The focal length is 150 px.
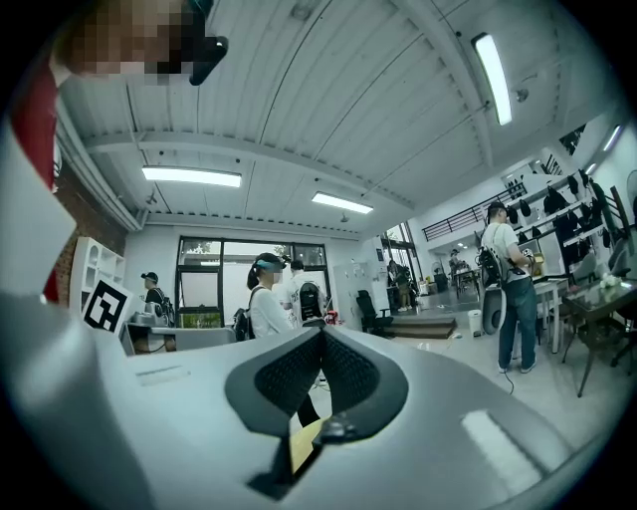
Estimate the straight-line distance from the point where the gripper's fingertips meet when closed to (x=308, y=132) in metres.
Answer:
1.856

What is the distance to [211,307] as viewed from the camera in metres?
2.501

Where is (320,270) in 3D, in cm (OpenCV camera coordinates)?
(1.0, 44.7, 385.1)

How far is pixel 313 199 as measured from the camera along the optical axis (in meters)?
2.025

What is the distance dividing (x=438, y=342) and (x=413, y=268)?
3145mm

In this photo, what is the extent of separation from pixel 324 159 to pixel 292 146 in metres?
0.465

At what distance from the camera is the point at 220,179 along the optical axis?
139.1cm

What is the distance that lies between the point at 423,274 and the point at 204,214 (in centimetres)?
638.7

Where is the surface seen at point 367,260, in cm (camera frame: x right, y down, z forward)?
(145.5, 22.6, 451.0)

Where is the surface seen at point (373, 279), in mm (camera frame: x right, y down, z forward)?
(1384, 684, 3761)

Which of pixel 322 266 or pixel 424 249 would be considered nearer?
pixel 322 266

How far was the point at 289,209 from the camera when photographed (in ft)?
9.251

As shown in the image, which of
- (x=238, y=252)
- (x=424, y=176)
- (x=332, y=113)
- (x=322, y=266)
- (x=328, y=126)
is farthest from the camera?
(x=322, y=266)

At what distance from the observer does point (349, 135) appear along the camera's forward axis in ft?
4.757

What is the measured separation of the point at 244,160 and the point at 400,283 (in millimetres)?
4446

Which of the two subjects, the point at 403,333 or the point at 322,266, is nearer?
the point at 403,333

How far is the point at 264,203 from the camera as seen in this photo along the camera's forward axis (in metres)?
2.508

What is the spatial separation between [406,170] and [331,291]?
3031mm

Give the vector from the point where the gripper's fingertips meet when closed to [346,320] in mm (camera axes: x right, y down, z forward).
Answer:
(578, 1406, 2975)

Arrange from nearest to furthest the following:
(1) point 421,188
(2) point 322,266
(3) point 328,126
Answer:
(3) point 328,126, (1) point 421,188, (2) point 322,266

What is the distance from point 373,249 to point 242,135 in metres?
4.508

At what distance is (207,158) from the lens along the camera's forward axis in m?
1.384

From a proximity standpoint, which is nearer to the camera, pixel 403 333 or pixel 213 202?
pixel 213 202

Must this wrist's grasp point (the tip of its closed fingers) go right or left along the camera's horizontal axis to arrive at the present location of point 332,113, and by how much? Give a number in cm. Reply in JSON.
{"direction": "right", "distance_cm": 12.9}

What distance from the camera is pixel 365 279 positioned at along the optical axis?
3556mm

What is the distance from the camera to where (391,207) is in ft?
10.209

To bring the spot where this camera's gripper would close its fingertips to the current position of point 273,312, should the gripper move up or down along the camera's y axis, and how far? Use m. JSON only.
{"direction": "down", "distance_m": 0.294}
